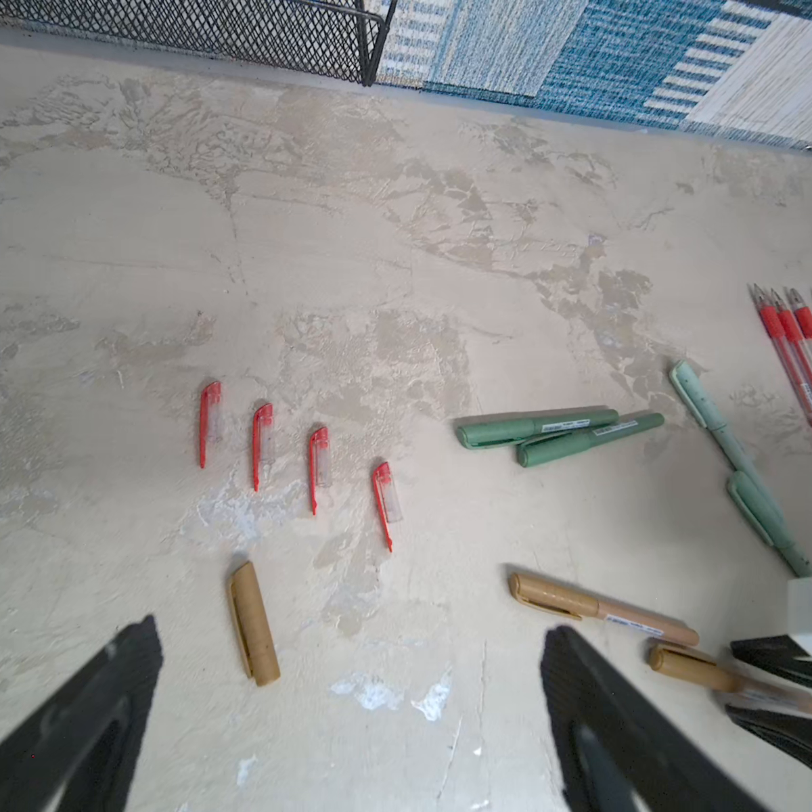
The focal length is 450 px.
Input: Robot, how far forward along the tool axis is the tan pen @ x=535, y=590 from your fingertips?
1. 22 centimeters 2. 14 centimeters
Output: 2
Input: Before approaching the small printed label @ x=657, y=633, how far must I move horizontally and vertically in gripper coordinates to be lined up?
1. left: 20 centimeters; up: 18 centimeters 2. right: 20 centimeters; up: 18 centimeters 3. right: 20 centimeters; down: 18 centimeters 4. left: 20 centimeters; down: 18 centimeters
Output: 3
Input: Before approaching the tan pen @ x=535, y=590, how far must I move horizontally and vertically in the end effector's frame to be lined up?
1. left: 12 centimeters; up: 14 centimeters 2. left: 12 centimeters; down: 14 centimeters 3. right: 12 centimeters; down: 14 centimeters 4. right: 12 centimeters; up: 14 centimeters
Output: 3
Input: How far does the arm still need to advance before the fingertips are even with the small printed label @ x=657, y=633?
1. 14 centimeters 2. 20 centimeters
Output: 1
